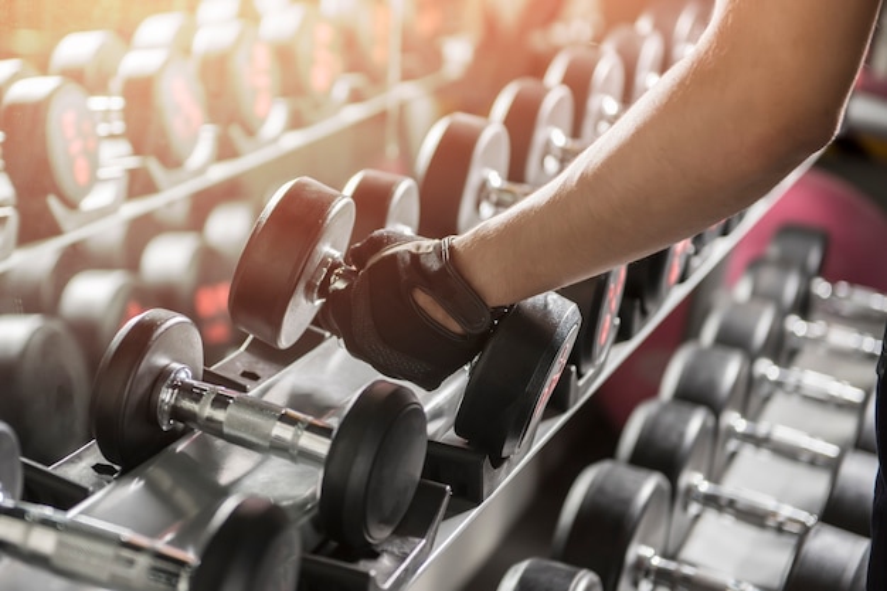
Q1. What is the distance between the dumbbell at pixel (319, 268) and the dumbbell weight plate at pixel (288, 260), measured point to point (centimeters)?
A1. About 4.6 cm.

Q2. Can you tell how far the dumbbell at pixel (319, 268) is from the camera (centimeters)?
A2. About 139.6 cm.

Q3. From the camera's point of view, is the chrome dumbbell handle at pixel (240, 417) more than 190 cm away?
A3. No.

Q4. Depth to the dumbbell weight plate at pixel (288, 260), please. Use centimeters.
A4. About 135.6 cm.

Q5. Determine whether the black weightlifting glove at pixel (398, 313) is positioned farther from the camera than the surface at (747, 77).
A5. Yes.

